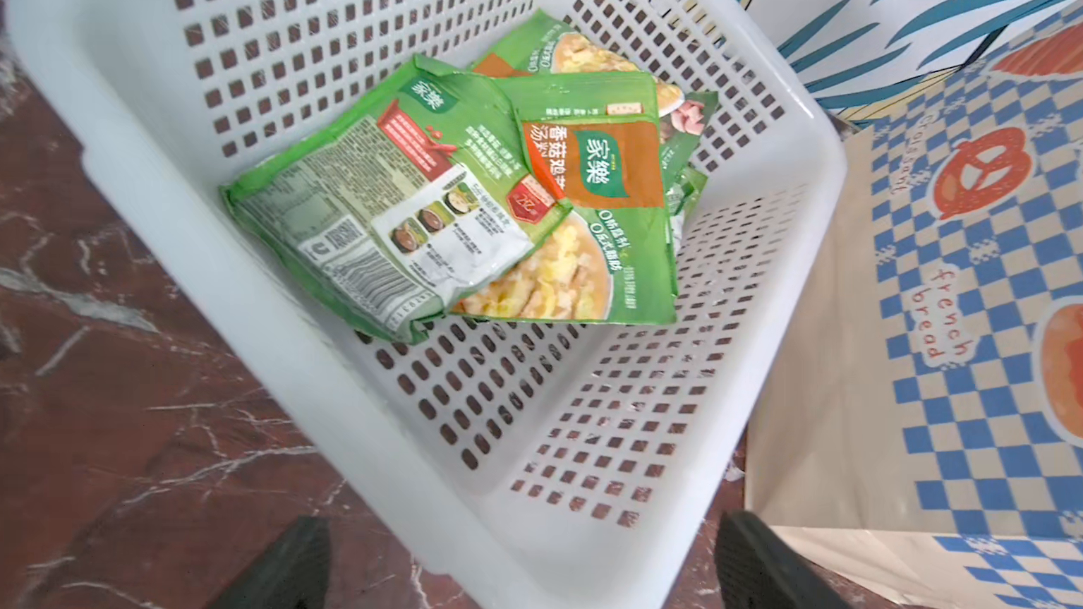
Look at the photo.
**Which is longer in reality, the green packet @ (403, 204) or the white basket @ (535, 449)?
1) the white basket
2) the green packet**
1

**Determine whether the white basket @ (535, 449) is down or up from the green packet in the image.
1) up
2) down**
2

